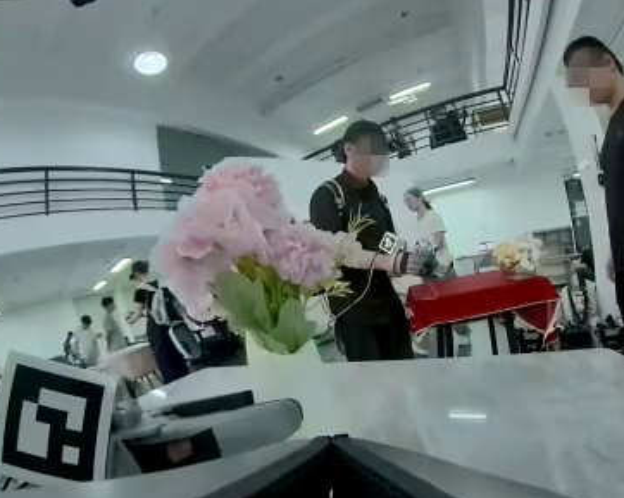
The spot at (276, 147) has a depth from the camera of 7.628m.
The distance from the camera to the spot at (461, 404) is 0.315m.
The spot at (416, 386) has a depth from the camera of 0.412m.
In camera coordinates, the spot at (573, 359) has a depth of 0.315m.
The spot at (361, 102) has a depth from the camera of 7.278m.
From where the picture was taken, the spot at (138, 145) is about 4.571m away.
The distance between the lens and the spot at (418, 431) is 0.283m.
